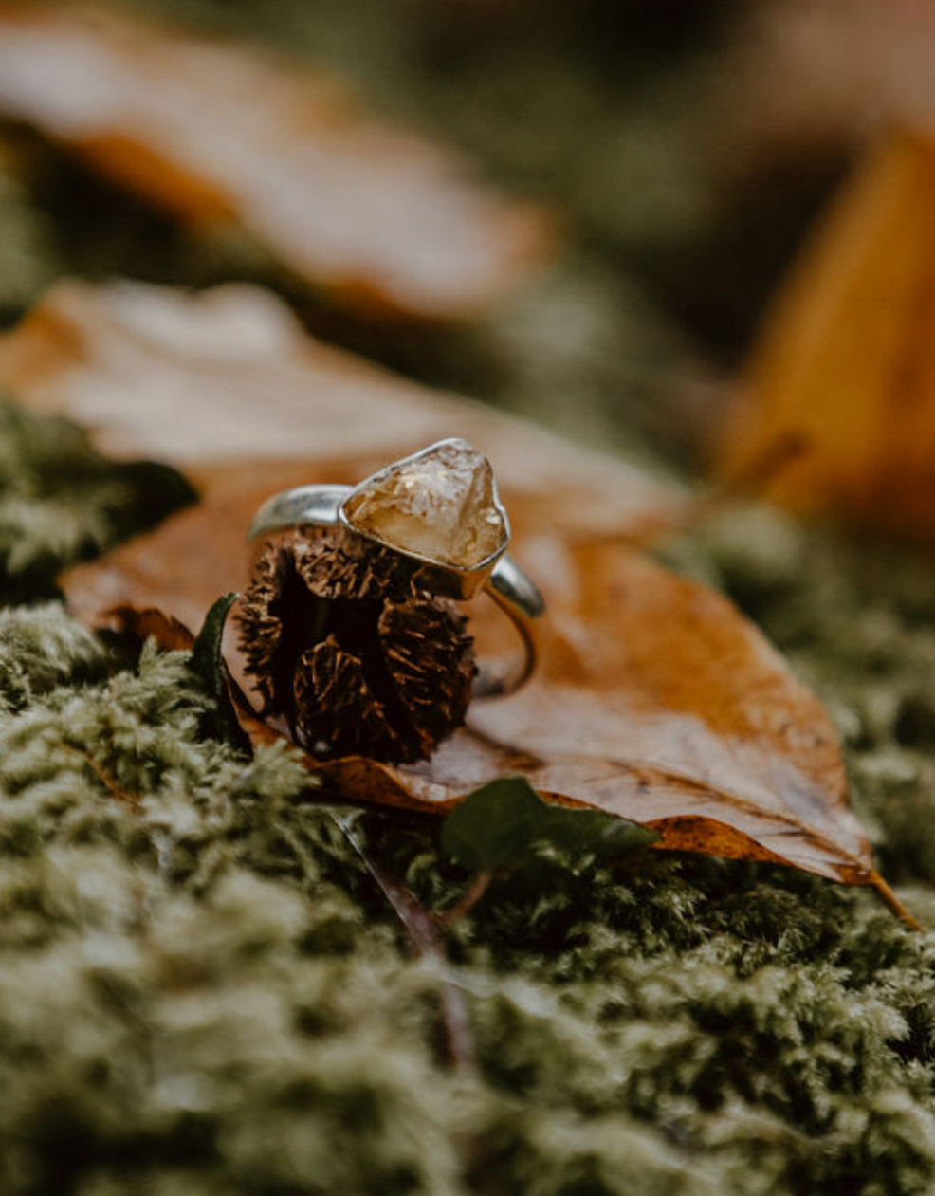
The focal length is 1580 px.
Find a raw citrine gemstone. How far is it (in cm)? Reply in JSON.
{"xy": [434, 506], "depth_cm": 11.7}
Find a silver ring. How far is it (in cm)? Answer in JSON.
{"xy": [427, 540], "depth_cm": 11.7}
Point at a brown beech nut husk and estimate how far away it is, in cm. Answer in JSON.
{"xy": [354, 649], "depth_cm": 12.0}
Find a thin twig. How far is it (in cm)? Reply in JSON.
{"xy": [422, 944], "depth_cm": 10.7}
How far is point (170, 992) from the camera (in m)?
0.10
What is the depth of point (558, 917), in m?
0.11
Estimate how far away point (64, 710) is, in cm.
11.4
